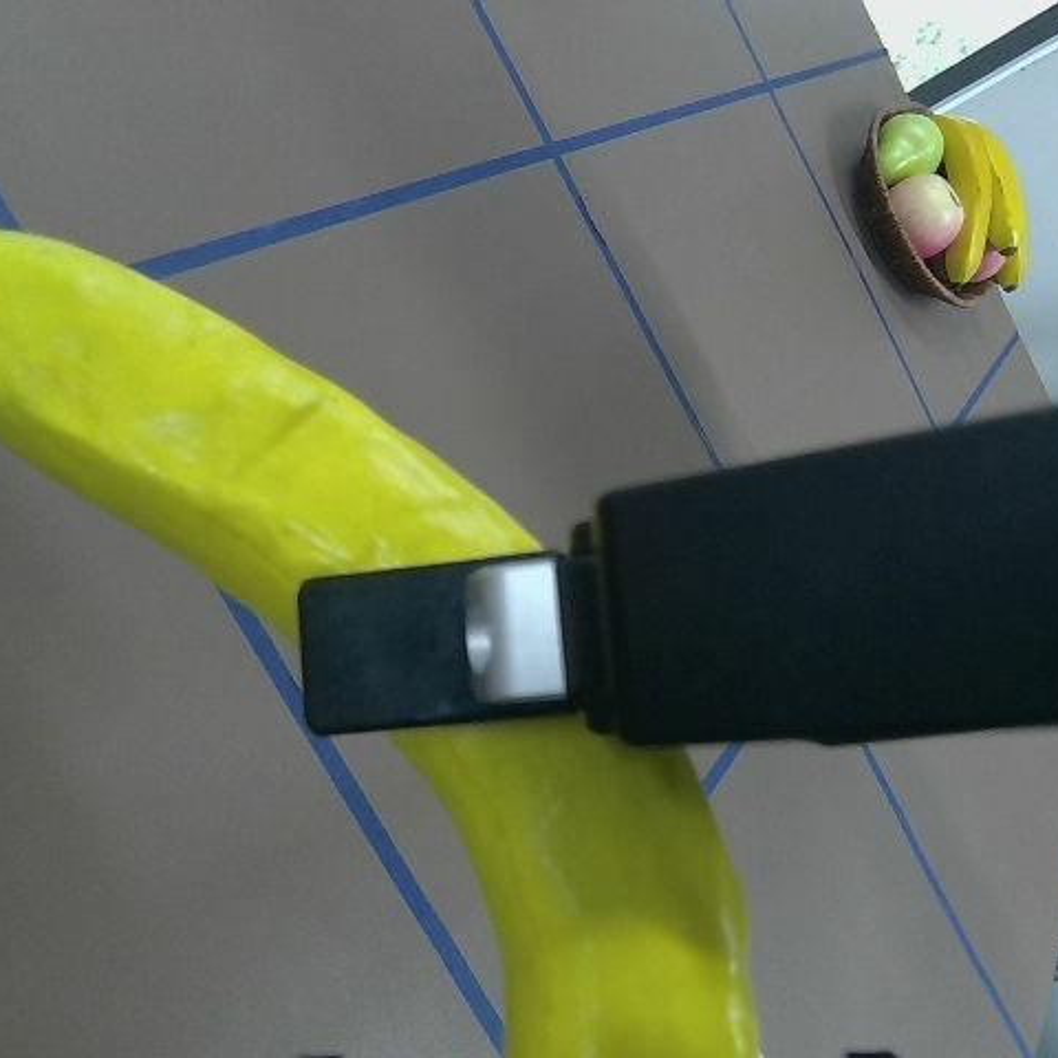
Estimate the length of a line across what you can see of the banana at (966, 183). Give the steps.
Actual size ≈ 16.7 cm
Edges: (962, 120), (972, 274)
Size in pixels = √((972 − 962)² + (274 − 120)²) = 154 px
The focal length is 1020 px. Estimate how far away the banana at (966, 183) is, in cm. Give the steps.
Distance from the camera = focal length × actual size / size in pixels = 1020 × 16.7 / 154 = 110.6 cm
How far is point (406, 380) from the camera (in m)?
0.55
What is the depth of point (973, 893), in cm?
83.3
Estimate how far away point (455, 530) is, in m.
0.16
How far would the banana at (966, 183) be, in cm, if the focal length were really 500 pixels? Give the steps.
Distance from the camera = focal length × actual size / size in pixels = 500 × 16.7 / 154 = 54.2 cm
